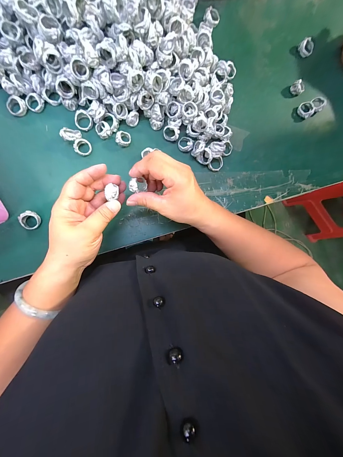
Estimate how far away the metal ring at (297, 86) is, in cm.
35.0
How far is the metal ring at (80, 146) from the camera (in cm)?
29.6
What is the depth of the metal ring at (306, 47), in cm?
35.7
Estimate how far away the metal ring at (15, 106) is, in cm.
28.5
